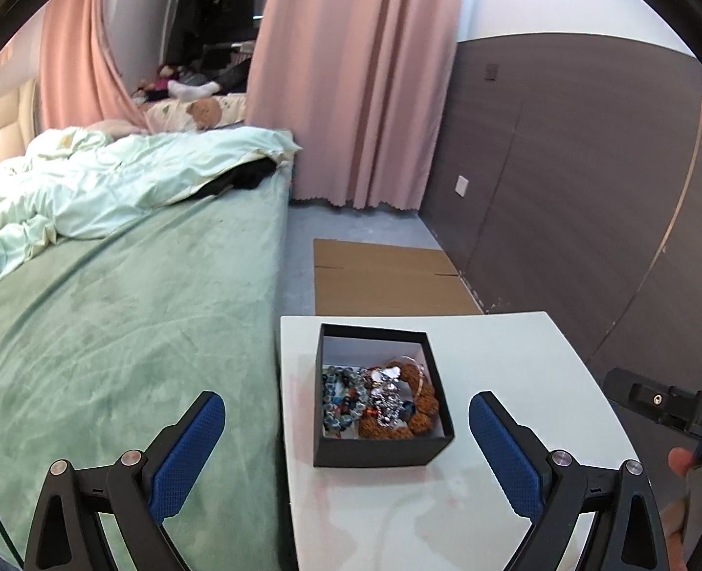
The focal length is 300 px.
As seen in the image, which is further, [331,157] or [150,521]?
[331,157]

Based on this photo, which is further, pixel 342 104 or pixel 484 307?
pixel 342 104

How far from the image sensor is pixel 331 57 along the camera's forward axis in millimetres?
1203

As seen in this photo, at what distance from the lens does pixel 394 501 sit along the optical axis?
0.198 m

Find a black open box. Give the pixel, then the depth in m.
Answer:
[382,449], 0.195 m

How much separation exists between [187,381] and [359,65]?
154.4cm

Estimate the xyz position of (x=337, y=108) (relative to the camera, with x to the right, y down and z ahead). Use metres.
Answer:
(-0.065, -0.919, 1.371)

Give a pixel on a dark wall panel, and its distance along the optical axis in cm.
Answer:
[563,187], 73.9 cm

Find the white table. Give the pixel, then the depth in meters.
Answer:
(514, 358), 0.355 meters

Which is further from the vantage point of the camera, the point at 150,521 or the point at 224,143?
the point at 224,143

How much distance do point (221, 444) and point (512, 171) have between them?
120.9cm

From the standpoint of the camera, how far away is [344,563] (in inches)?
5.89

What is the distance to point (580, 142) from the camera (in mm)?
641

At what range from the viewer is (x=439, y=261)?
1.445 meters

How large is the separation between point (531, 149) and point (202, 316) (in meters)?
1.123

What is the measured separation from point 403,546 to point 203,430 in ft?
0.640

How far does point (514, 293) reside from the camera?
98.4 centimetres

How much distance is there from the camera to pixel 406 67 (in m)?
1.233

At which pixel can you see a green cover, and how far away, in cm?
[113,334], 27.3 cm

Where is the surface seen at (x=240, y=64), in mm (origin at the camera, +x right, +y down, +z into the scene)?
(-637, -1326, 1346)

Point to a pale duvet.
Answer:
(74, 192)

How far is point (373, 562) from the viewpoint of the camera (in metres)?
0.152

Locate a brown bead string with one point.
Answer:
(421, 407)
